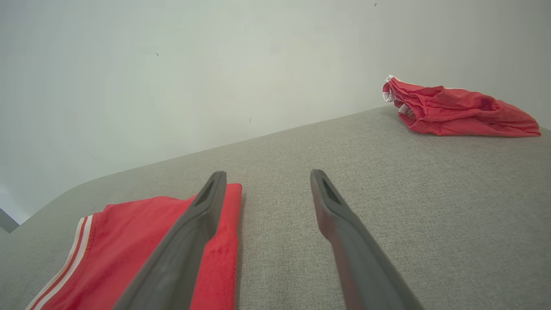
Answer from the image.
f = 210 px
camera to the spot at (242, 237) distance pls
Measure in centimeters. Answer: 22.4 cm
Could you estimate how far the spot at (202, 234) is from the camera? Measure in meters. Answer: 0.078 m
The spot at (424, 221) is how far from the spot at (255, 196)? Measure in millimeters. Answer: 186 mm
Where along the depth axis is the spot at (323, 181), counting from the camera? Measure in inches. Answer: 4.0 in
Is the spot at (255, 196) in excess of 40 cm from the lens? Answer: no
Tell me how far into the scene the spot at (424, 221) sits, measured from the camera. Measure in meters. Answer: 0.192 m
